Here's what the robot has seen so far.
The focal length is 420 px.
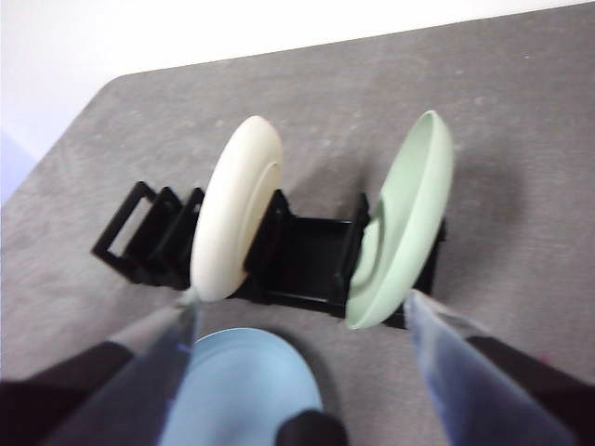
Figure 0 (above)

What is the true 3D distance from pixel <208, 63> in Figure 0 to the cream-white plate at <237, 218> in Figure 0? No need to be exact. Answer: Best guess: 64 centimeters.
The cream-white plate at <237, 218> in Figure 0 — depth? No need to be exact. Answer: It's roughly 36 centimeters from the lens.
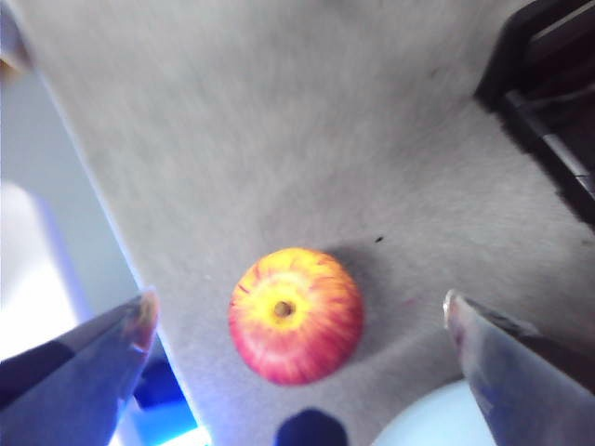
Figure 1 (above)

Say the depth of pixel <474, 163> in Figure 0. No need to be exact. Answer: Depth: 49 centimeters.
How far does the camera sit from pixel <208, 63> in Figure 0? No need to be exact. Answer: The depth is 88 centimeters.
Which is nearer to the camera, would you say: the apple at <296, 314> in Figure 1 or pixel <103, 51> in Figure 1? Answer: Closer: the apple at <296, 314> in Figure 1
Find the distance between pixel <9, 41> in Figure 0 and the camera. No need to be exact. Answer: 102 centimeters, roughly.
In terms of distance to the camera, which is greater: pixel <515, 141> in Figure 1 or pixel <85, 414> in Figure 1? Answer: Pixel <515, 141> in Figure 1 is the farther one.
